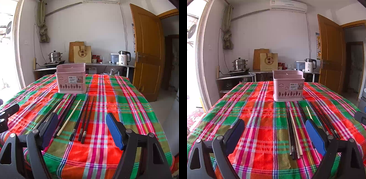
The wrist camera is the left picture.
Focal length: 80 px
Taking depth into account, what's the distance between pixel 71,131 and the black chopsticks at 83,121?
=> 4.8 cm
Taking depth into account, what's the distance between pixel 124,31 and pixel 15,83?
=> 241.4 cm
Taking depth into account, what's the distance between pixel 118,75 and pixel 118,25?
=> 107.3 cm
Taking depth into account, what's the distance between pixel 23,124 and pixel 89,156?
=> 23.1 cm
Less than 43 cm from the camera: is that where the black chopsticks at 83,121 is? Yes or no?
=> Yes
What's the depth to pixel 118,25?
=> 132.1 cm
